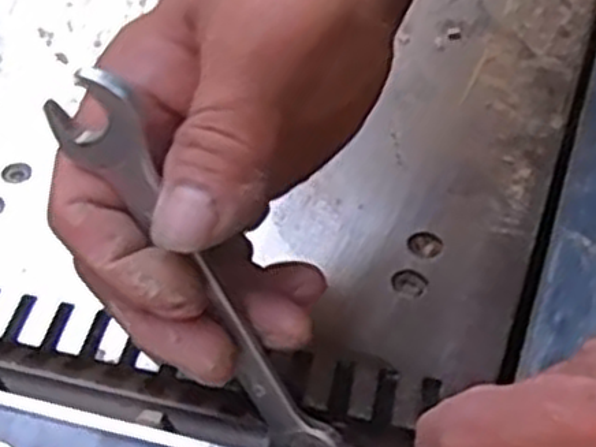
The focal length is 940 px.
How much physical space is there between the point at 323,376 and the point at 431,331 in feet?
0.138

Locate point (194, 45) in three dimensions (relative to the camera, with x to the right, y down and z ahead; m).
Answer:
(-0.028, -0.047, 0.252)

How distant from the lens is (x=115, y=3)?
455 millimetres

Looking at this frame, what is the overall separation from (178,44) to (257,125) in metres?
0.033

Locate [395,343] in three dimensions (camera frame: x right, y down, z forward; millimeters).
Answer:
(32, 41, 321)

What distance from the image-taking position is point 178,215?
242 millimetres

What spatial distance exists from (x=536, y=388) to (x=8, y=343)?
6.92 inches

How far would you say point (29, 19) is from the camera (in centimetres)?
43.7

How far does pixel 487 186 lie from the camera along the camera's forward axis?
37.4 centimetres

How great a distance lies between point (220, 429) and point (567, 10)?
0.892ft

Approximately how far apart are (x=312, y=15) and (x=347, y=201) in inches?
5.16

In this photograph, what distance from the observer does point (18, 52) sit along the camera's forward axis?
1.392 feet

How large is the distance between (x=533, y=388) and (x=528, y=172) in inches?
6.40

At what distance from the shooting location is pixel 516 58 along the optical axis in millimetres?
430

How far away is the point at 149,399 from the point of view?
304 mm

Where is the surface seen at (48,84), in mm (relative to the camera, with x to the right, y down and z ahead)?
(-110, -62, 408)

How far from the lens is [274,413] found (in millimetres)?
282

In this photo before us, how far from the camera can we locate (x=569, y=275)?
1.127 feet
